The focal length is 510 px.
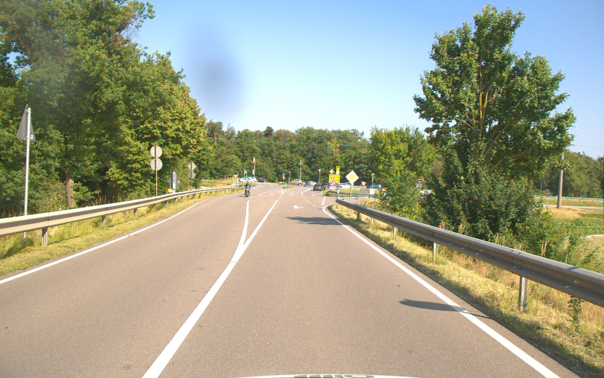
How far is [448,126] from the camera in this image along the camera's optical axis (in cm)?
1742

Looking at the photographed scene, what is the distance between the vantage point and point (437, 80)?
16.6m

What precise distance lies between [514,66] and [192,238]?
1152 cm

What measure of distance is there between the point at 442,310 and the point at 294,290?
2179 mm

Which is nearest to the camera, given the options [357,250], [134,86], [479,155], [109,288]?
[109,288]

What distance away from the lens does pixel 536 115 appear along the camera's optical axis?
15503 mm

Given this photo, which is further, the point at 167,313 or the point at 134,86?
the point at 134,86

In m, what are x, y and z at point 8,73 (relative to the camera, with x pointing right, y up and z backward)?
(-10.98, 3.92, -18.67)

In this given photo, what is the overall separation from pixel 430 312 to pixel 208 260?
518 cm

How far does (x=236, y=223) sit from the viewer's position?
19648 mm

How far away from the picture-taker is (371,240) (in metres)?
14.6

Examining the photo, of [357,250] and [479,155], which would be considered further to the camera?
[479,155]

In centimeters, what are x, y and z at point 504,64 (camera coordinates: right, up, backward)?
(634, 372, -1633)

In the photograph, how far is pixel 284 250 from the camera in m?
12.0

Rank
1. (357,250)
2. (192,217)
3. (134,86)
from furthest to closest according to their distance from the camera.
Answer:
(192,217) > (134,86) > (357,250)

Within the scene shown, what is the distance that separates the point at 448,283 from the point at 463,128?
10.5 meters

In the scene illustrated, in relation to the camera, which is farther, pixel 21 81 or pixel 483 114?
pixel 21 81

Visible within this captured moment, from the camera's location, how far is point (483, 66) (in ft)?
56.6

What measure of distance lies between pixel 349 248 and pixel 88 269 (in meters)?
6.12

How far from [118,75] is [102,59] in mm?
2235

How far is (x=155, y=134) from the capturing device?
37.6m

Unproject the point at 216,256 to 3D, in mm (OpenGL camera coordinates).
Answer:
(-1935, -1441, -10922)

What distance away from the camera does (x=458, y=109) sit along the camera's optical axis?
1688 cm
